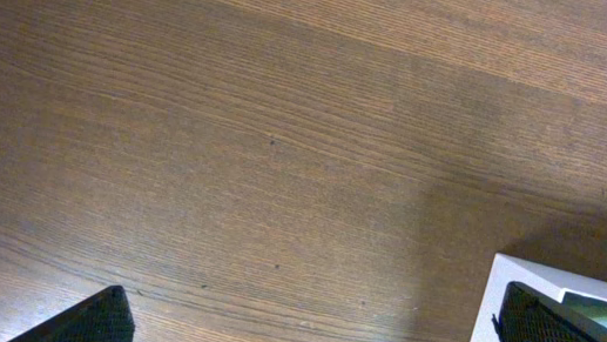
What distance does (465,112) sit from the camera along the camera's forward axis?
32.8 cm

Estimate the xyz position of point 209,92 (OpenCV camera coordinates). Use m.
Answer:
(-0.083, -0.070, 0.341)

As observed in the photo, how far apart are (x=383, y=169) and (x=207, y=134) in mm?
159

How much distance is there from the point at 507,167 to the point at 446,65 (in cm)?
10.5

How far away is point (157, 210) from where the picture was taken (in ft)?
1.136

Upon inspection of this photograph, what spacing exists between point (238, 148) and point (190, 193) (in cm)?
5.9

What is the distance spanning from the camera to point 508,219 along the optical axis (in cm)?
32.7

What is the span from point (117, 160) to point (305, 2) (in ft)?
0.716

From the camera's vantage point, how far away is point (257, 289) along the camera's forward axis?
34.2 cm

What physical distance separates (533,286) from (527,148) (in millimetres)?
126

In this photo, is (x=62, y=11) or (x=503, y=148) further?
(x=62, y=11)

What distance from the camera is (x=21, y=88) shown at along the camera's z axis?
35.2 centimetres

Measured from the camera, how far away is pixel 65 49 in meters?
0.349

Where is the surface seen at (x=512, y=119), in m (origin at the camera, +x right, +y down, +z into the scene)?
(0.183, -0.045, 0.325)

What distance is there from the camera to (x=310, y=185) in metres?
0.337

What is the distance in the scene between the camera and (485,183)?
32.8cm

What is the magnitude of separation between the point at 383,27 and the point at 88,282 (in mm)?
349

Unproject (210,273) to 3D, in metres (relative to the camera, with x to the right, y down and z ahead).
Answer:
(-0.083, 0.091, 0.344)

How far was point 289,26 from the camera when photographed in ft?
1.102

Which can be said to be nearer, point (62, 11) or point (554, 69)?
point (554, 69)
